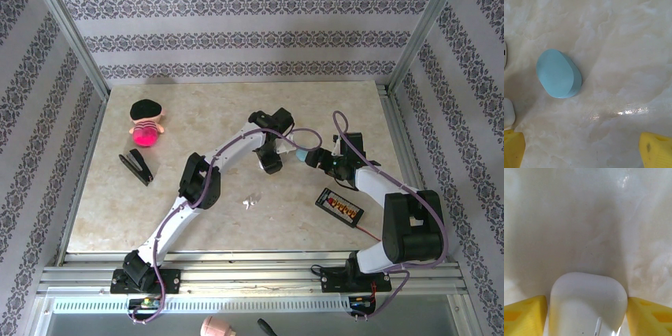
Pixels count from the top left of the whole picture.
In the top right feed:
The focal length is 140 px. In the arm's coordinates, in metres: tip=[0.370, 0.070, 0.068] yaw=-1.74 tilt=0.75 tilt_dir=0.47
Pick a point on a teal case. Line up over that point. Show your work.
Teal case: pixel (559, 73)
Going straight down, the gripper lands at: (608, 127)
Offset right in the picture ≈ -0.042 m
Offset up in the picture ≈ 0.056 m
Picture right, in the arm's axes = (cos(yaw), sin(yaw)) = (cos(-1.74), sin(-1.74)) = (-0.168, -0.986)
Picture up, in the arm's axes = (-sin(yaw), cos(yaw)) = (0.986, -0.168)
Move = offset right × picture right + offset up × picture up = -0.042 × (-0.168, -0.986) + 0.056 × (0.986, -0.168) = (0.062, 0.032) m
Target = tip + move = (0.370, 0.070) + (0.062, 0.032) = (0.432, 0.102) m
Distance to move = √(0.062² + 0.032²) = 0.070 m
Lined up before moving (within 0.02 m)? 0.070 ≥ 0.02, so no
